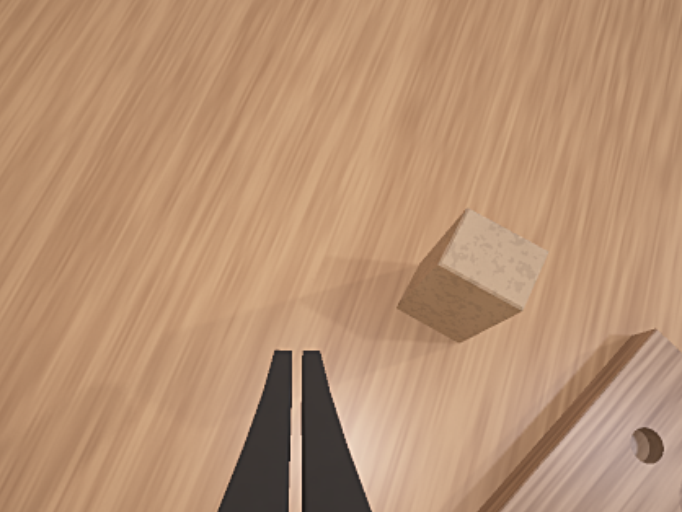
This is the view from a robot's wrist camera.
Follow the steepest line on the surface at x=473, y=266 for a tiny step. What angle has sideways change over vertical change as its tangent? 90 deg
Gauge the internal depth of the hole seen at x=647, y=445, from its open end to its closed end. 0.007 m
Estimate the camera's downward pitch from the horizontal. 68 deg
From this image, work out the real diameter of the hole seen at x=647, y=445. 0.013 m
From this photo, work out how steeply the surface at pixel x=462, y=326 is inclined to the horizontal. 90 deg
